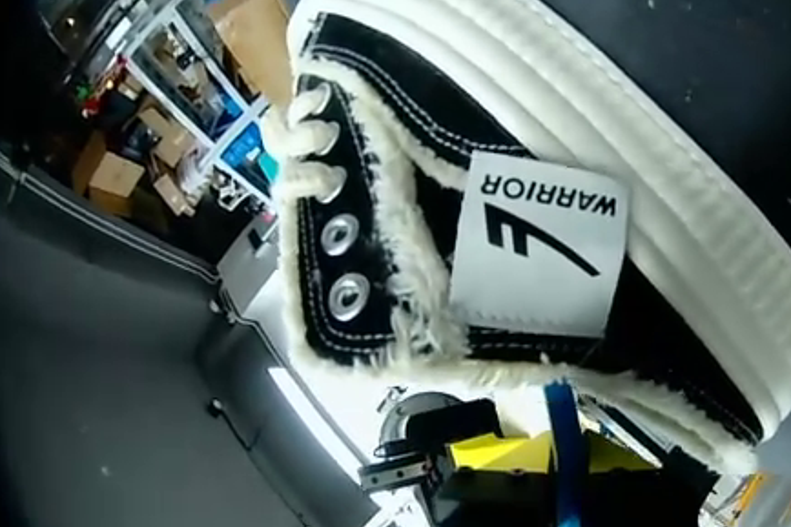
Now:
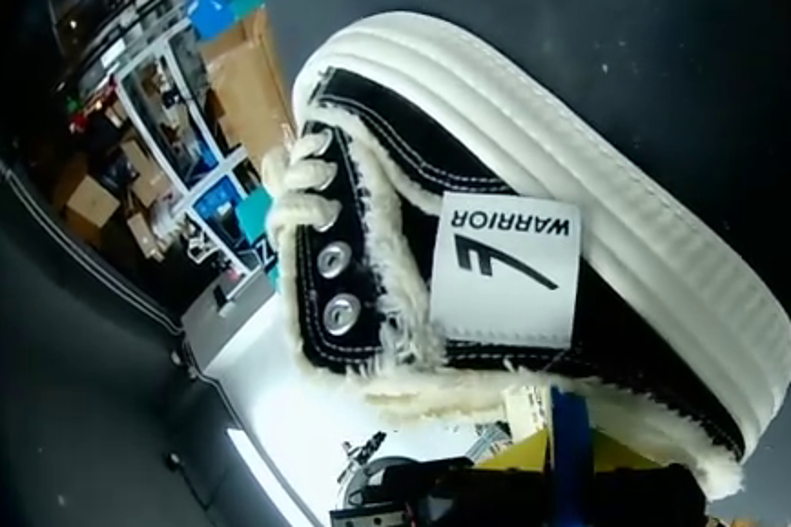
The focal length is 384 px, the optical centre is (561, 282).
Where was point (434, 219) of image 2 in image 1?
[454, 190]
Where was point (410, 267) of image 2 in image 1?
[426, 242]
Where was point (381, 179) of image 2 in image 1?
[390, 143]
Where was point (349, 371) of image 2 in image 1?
[357, 362]
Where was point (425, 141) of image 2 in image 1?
[434, 98]
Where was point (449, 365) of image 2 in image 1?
[472, 356]
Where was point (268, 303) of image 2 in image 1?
hidden
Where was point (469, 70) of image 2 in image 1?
[483, 8]
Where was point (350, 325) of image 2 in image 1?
[359, 309]
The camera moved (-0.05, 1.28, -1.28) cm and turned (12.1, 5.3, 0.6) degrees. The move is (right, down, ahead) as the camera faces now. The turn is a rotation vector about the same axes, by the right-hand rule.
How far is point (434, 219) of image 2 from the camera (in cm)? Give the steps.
Match in image 1: (454, 190)
Lens distortion: small
Corrected for the turn = (454, 190) rotated by (-12.1, -5.3, -0.6) degrees = (418, 273)
Shift in y = 273 − 219 = 54 px
Pixels from centre = 273 − 282 = -9 px
Depth = (focal length × move down − pixels from centre × move ahead) ÷ shift = (384 × 1.28 − (-9) × (-1.28)) ÷ 54 = (491.52 − 11.52) ÷ 54 = 480 ÷ 54 = 8.9 cm
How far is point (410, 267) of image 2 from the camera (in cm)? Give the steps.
Match in image 1: (426, 242)
Lens distortion: too large to triangulate
Depth by eye ≈ 9.3 cm
